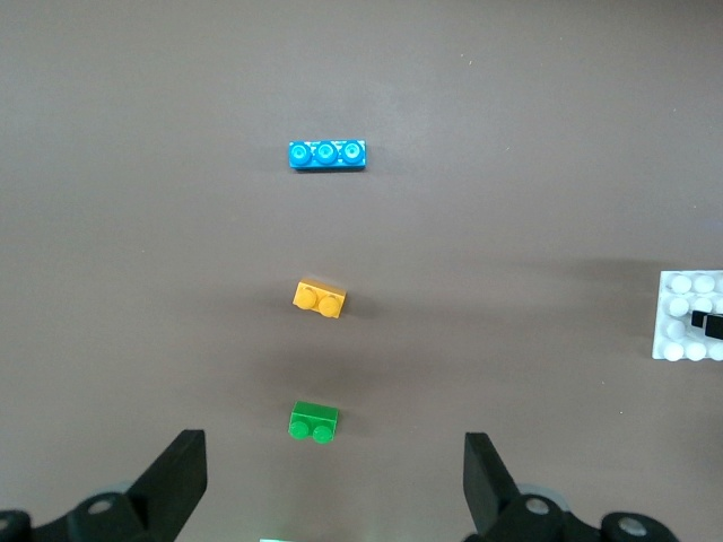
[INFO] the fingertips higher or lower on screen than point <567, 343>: Lower.
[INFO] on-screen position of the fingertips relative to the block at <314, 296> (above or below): Below.
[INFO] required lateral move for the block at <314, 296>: Left.
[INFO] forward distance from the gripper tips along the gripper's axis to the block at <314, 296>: 39.7 centimetres.
